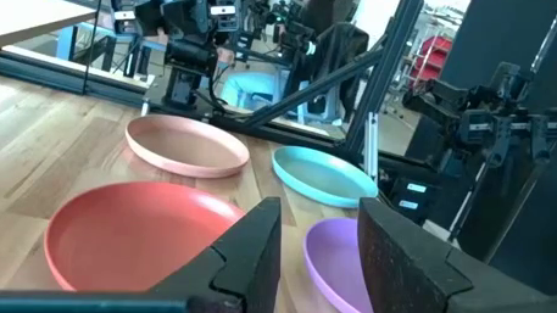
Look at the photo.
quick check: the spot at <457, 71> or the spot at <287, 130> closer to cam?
spot at <287, 130>
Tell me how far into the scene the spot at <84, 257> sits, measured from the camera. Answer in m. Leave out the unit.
0.329
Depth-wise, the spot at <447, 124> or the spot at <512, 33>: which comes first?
spot at <447, 124>
